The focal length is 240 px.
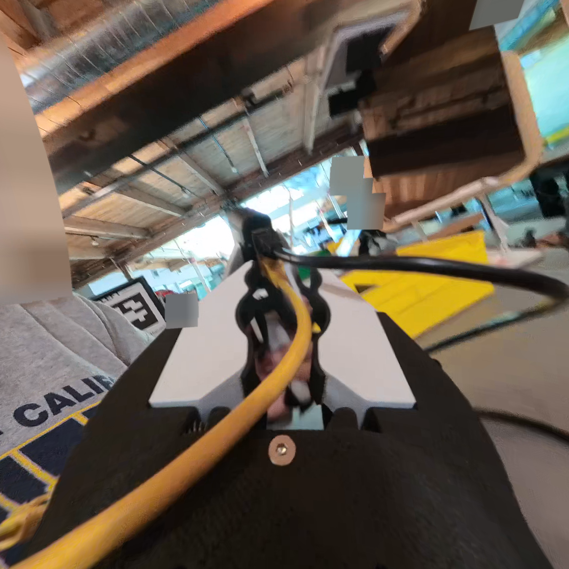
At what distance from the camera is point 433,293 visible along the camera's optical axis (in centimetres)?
36.8

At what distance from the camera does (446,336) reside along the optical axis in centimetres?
33.9

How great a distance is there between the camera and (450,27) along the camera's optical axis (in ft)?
1.548

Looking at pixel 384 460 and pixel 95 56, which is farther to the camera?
pixel 95 56

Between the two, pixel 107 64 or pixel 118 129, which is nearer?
pixel 107 64

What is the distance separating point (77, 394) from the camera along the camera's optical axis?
220 mm

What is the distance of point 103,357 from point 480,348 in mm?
446

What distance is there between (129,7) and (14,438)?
7.499 ft

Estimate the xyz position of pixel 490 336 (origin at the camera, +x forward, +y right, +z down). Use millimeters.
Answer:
(297, 256, 65)

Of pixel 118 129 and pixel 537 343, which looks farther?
pixel 118 129

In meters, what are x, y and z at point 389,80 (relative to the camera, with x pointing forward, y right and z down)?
(0.595, 0.261, -0.507)

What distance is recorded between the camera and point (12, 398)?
0.190m

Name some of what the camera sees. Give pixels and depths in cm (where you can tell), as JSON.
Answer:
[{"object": "switch", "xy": [260, 237], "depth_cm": 14.9}, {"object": "yellow ethernet cord", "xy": [289, 338]}, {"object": "black cable", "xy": [415, 265]}, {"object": "yellow bin", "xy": [425, 295], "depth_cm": 36.6}, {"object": "grey sweatshirt", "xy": [55, 348], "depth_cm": 24.0}]

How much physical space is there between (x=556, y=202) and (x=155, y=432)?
256.8cm

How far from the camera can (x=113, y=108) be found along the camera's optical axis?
208.8 centimetres

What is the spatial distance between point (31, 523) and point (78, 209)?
15.677ft

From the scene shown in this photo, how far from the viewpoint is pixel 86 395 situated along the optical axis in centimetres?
22.5

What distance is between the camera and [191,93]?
2.115 meters
